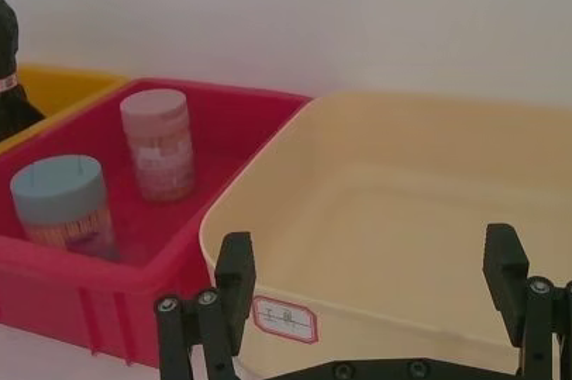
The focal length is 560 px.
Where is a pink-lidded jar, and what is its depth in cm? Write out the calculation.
Location: (155, 113)
Edges: (151, 91), (166, 199)
Apparent span = sqrt((166 - 151)^2 + (199 - 91)^2) = 109 px
Actual span: about 8.7 cm
Depth = focal length * actual span / apparent span = 560 * 8.7 / 109 = 44.7 cm
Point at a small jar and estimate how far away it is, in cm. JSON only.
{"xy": [58, 193], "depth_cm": 30.8}
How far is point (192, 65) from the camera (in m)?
0.514
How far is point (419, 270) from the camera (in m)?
0.378
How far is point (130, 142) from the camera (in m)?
0.427
